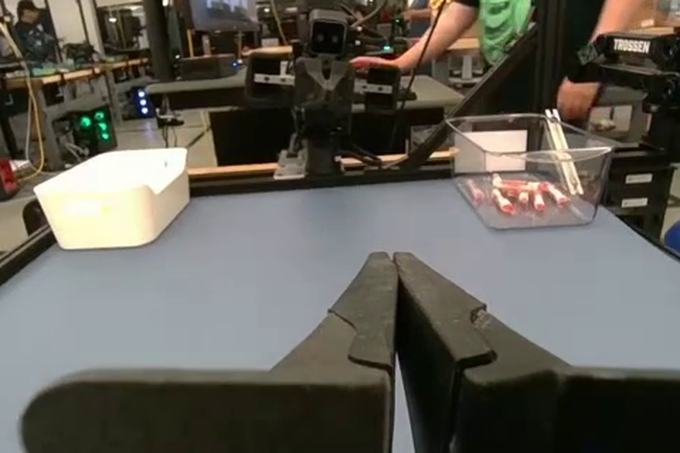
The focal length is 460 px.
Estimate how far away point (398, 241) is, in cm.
54.9
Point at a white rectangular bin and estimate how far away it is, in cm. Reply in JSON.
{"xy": [112, 203], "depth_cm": 54.9}
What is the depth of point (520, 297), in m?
0.423
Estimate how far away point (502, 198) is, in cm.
54.3
